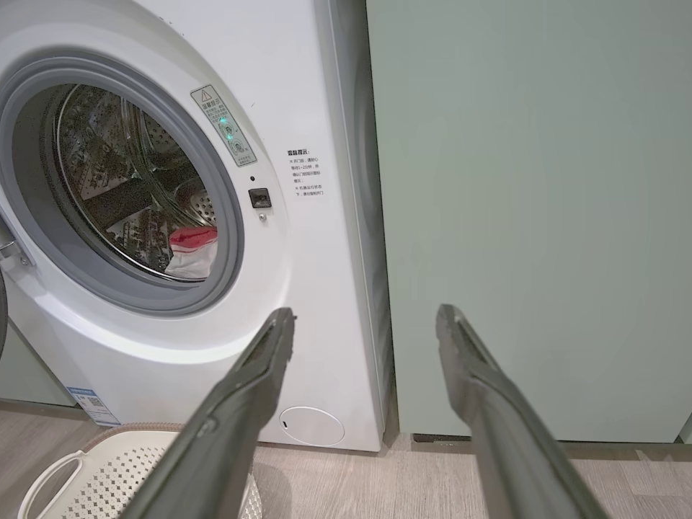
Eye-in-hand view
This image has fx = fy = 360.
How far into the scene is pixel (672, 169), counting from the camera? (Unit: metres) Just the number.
0.300
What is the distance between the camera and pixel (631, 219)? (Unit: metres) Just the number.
0.329
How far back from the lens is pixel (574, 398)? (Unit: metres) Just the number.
0.461
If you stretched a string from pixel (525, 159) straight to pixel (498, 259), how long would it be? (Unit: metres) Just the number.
0.108
